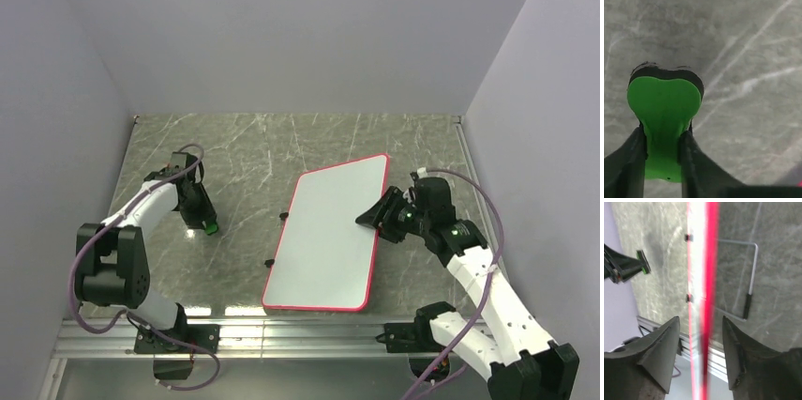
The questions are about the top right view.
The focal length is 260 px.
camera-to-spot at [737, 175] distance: 28.1 centimeters
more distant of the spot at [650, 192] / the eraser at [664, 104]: the spot at [650, 192]
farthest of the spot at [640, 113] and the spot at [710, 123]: the spot at [710, 123]
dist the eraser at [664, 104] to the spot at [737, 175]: 18.8 centimeters
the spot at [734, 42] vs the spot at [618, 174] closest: the spot at [618, 174]
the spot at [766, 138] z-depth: 26.0 centimeters
